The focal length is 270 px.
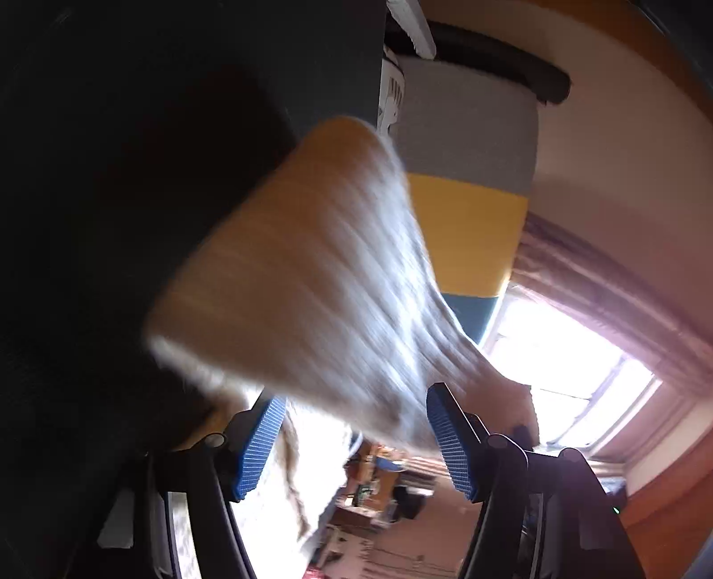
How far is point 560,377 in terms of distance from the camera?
1284 mm

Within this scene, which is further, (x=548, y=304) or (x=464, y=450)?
(x=548, y=304)

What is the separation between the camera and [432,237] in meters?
0.791

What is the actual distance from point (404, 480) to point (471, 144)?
2.789 metres

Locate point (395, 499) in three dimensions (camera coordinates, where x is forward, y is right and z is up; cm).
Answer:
(235.5, 41.1, -194.7)

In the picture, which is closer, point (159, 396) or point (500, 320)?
point (159, 396)

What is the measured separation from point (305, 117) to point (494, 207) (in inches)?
29.74

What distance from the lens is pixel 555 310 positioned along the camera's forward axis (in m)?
0.898

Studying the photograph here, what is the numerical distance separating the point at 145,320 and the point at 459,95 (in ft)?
2.761

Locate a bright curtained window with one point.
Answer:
(578, 377)

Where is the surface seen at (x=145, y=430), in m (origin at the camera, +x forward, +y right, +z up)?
(0.077, -0.083, -0.046)

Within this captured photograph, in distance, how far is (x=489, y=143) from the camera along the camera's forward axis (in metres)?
0.605

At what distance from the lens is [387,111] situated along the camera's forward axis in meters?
0.445

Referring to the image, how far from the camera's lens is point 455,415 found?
8.9cm

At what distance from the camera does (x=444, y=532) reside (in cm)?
227.1

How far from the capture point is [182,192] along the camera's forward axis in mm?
77

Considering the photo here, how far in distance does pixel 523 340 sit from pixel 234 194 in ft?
4.950

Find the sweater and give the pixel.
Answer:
[302, 276]

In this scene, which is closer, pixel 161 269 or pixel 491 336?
pixel 161 269
